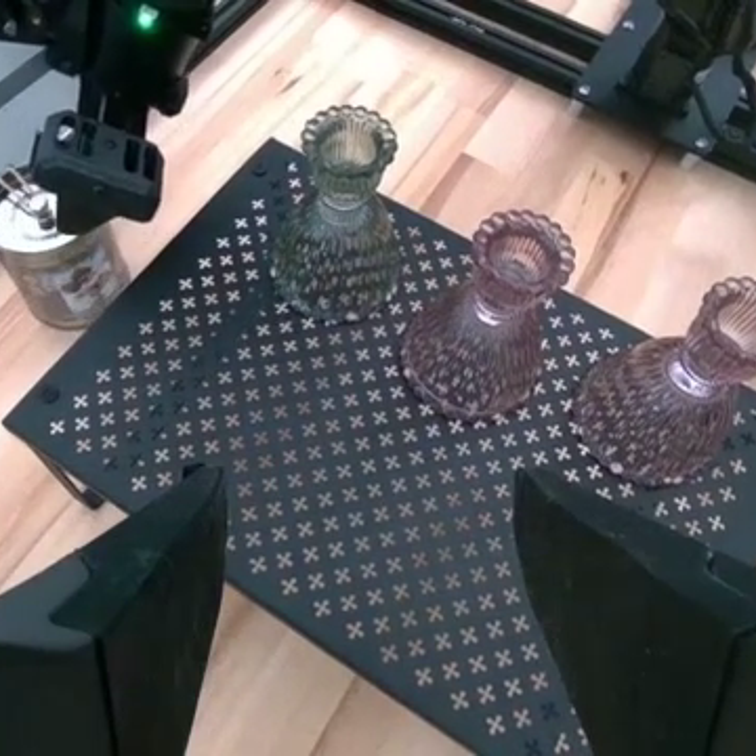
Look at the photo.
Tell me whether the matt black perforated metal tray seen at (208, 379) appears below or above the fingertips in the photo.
In the photo, the matt black perforated metal tray seen at (208, 379) is above the fingertips.
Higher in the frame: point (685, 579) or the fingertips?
In the frame, the fingertips appear higher than point (685, 579).
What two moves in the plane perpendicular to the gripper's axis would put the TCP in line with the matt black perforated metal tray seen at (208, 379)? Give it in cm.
In the end effector's frame, pointing the fingers straight at the matt black perforated metal tray seen at (208, 379) calls for a shift of 6.1 centimeters left and 5.3 centimeters down.
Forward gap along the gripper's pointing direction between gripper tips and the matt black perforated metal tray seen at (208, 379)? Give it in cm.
The forward offset of the matt black perforated metal tray from the gripper's fingertips along the tool axis is 21.0 centimeters.
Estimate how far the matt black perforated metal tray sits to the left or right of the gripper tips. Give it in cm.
The lateral offset of the matt black perforated metal tray from the gripper fingertips is 6.1 centimeters left.
